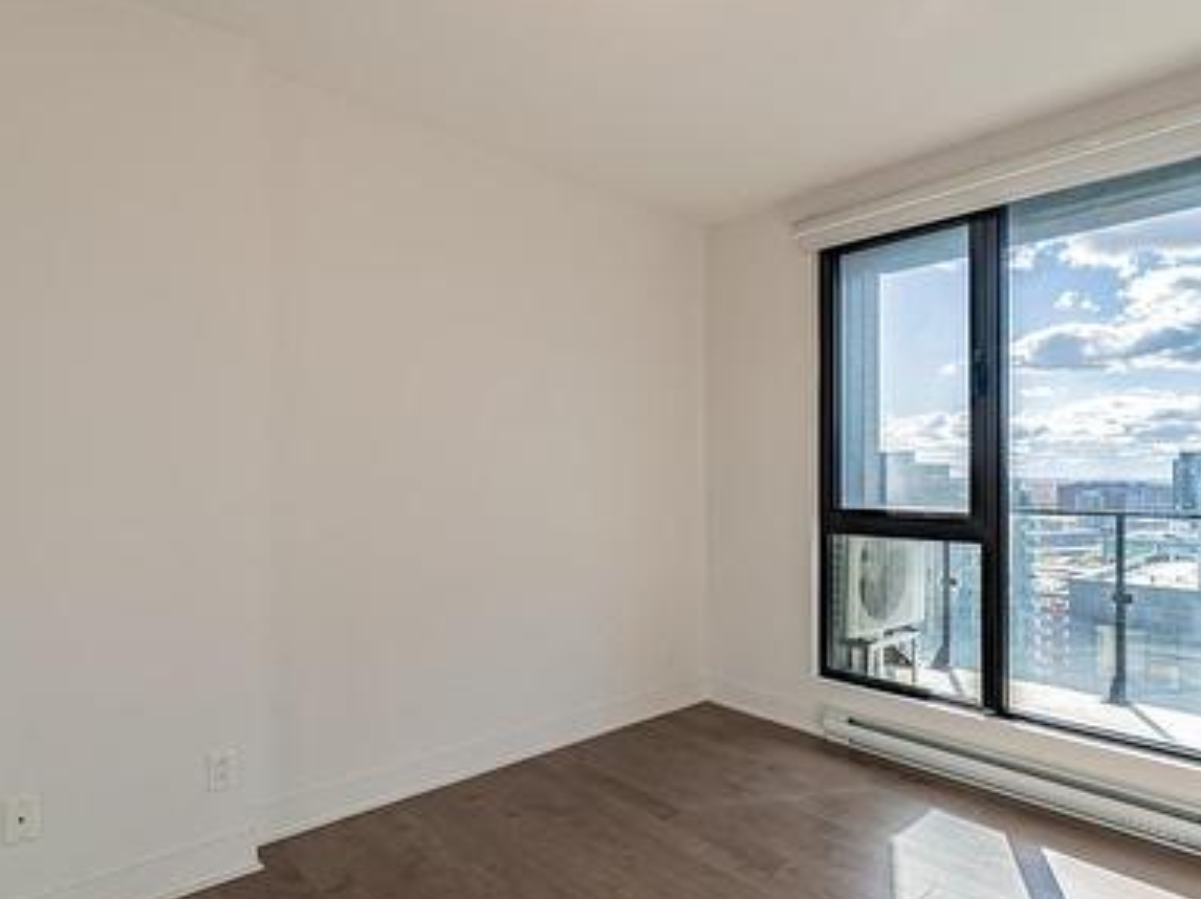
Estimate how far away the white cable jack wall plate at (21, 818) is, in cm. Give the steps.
Endpoints: (21, 796), (21, 843)
True span: about 12.5 cm
Apparent span = 843 - 796 = 47 px
Focal length: about 740 px
Distance = focal length * true span / apparent span = 740 * 12.5 / 47 = 196.8 cm
